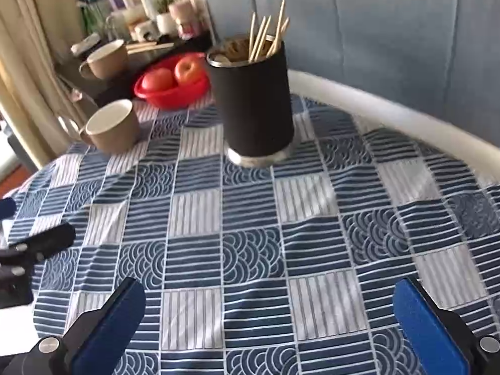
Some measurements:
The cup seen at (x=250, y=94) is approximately 3.9 in in width.
